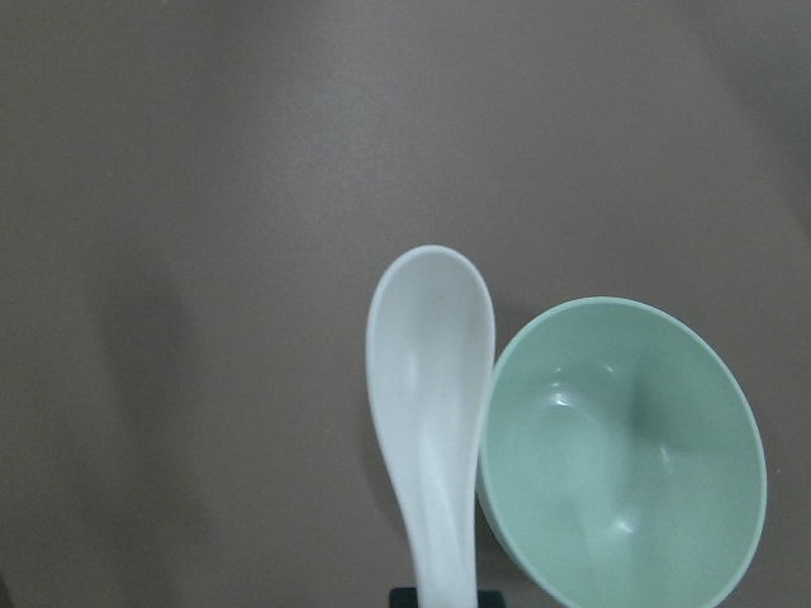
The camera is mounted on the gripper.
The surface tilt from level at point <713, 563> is 81°.
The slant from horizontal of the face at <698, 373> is 58°.
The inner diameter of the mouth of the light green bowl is 13 centimetres.
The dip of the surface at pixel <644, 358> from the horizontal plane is 61°.
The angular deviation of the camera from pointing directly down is 24°.
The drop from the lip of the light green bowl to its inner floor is 5 centimetres.
